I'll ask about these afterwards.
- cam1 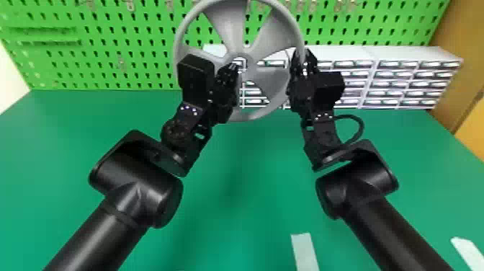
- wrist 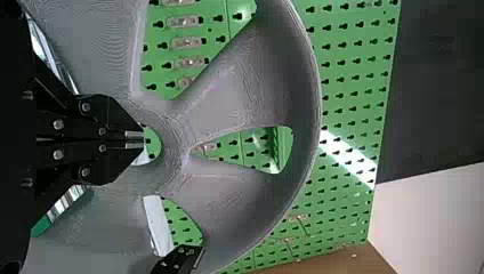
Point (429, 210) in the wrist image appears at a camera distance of 116 centimetres.
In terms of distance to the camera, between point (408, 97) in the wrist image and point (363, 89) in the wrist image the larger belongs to point (408, 97) in the wrist image.
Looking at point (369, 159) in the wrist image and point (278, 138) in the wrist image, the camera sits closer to point (278, 138) in the wrist image.
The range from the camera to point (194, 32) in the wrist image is 62 centimetres.
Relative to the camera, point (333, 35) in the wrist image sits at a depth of 69 centimetres.
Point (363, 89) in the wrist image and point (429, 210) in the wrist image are 82 centimetres apart.
